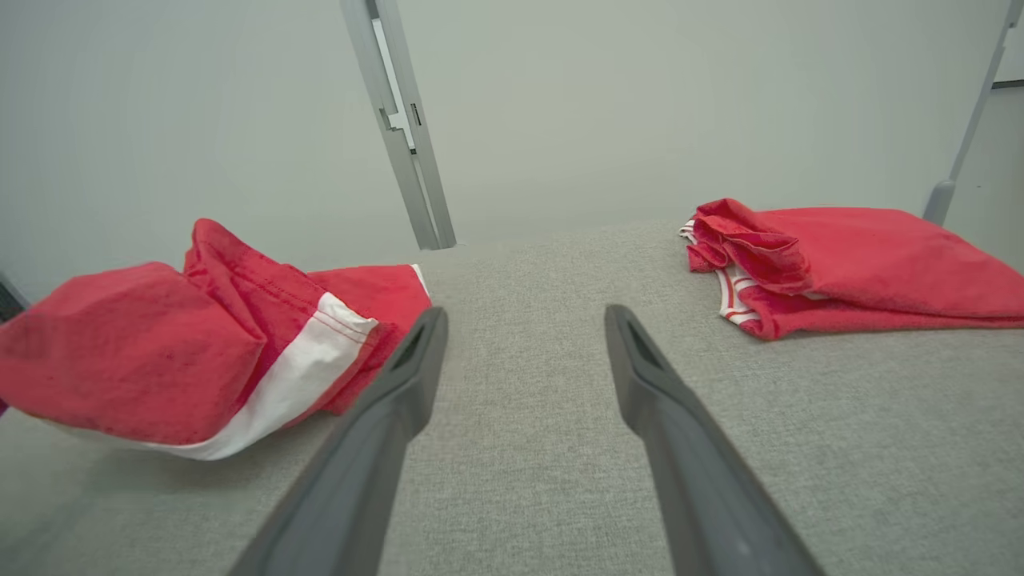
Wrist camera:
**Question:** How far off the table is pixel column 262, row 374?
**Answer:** ~55mm

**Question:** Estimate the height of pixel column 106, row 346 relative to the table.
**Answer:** ~100mm

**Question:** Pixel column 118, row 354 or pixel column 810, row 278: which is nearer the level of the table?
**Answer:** Pixel column 810, row 278

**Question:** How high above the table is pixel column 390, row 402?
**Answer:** ~132mm

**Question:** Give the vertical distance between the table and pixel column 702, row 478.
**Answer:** ~127mm

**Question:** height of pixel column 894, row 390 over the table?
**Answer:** ~0mm

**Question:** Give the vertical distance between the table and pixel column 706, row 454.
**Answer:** ~127mm

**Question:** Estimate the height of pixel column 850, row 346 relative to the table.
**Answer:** ~0mm

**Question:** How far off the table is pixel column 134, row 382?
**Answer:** ~82mm

